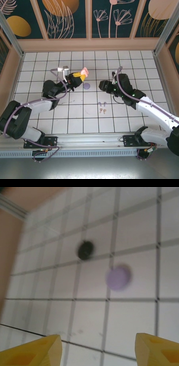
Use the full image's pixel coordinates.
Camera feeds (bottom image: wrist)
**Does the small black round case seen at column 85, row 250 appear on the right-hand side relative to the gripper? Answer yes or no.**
No

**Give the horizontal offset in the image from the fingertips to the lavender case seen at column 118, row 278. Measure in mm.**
I'd say 41 millimeters to the right.

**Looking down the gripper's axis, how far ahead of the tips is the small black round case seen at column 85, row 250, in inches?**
The small black round case seen at column 85, row 250 is 12.1 inches ahead.

